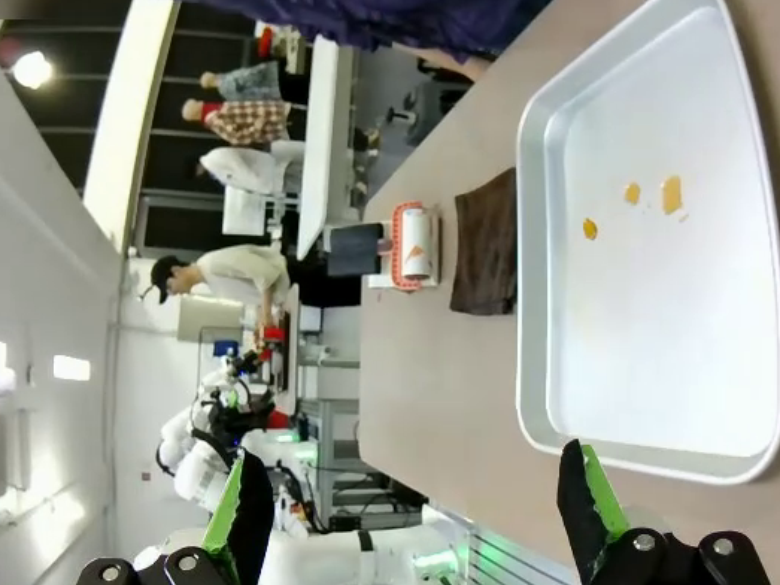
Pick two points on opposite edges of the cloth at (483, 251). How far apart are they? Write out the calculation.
Physical size ≈ 16.7 cm
Edge pixels: (483, 185), (483, 314)
Size in the image = 314 - 185 = 129 px
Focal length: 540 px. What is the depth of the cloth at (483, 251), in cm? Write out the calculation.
Depth = focal length × physical size / size in the image = 540 × 16.7 / 129 = 69.9 cm
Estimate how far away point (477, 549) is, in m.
0.910
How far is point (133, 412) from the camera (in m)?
5.776
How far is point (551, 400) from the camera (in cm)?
50.9
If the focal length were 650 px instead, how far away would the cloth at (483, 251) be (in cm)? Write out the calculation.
Depth = focal length × physical size / size in the image = 650 × 16.7 / 129 = 84.1 cm
